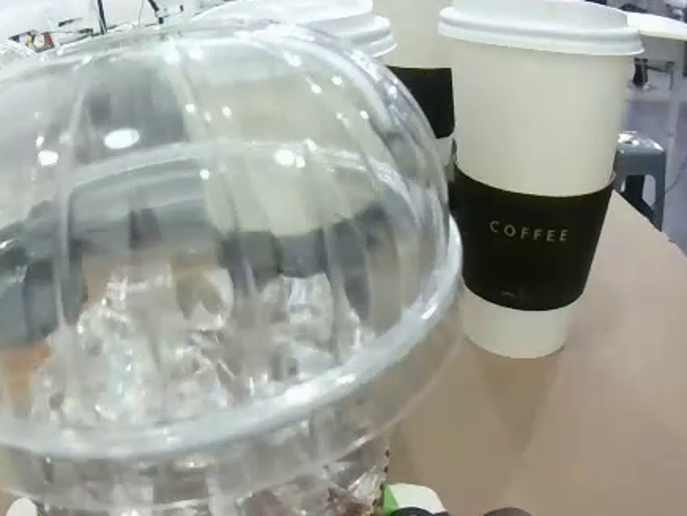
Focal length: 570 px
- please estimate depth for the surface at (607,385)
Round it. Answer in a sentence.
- From the lens, the surface at (607,385) is about 26 cm away.
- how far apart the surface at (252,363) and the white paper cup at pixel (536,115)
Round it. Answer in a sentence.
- The estimated distance from the white paper cup at pixel (536,115) to the surface at (252,363) is 18 cm.
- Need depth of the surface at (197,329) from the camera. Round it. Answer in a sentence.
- In this image, the depth of the surface at (197,329) is roughly 7 cm.
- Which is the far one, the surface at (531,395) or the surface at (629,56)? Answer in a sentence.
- Of the surface at (531,395) and the surface at (629,56), the one sitting further away is the surface at (531,395).
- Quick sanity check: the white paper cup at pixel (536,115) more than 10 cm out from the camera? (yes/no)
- yes
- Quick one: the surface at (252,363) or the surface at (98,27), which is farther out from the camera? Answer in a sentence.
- In this photo, of the surface at (98,27) and the surface at (252,363), the more distant one is the surface at (98,27).
